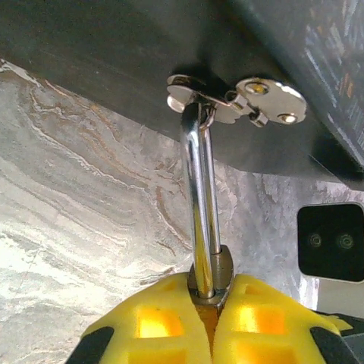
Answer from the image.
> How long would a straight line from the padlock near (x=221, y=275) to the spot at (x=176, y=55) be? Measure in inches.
Around 2.2 inches, point to point.
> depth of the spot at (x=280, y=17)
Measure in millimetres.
53 millimetres or so.
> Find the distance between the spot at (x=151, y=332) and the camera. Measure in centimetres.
It's 7.3 centimetres away.
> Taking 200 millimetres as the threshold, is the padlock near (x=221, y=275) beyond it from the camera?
No
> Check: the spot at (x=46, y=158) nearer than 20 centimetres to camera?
Yes
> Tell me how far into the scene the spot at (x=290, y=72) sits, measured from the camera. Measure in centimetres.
Close to 6.0 centimetres.
